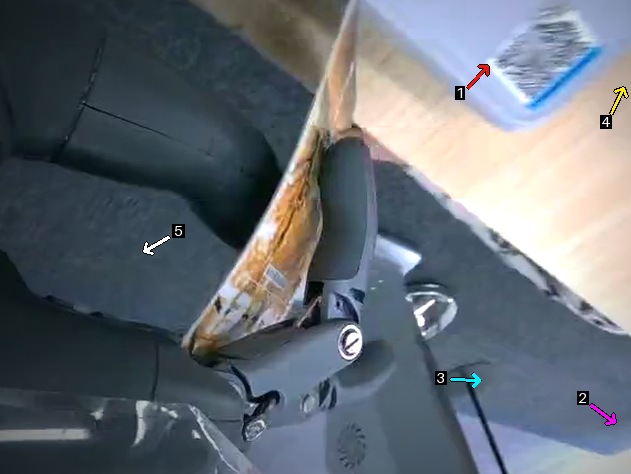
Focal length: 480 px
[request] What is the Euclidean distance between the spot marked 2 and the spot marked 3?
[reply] 150.2cm
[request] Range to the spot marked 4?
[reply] 17.6cm
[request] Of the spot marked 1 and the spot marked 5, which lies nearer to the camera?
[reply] The spot marked 1
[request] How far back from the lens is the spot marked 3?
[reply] 219.4cm
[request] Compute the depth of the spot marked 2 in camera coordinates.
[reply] 304.1cm
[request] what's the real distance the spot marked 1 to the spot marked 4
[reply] 8.6cm
